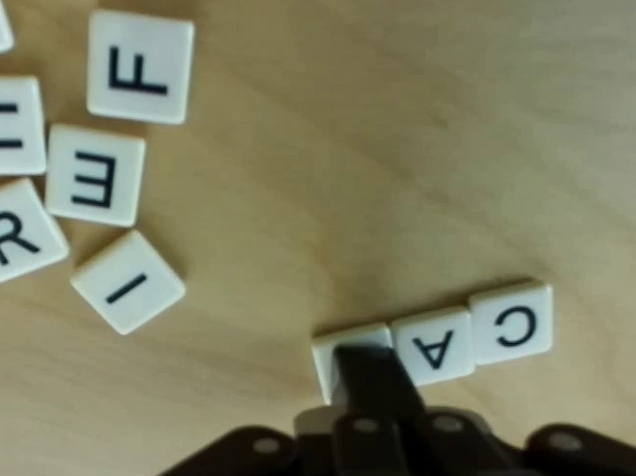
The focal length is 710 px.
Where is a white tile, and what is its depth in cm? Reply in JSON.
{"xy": [139, 44], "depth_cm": 13.0}
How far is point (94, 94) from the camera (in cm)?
13.4
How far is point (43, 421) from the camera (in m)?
0.18
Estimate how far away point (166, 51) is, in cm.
13.1
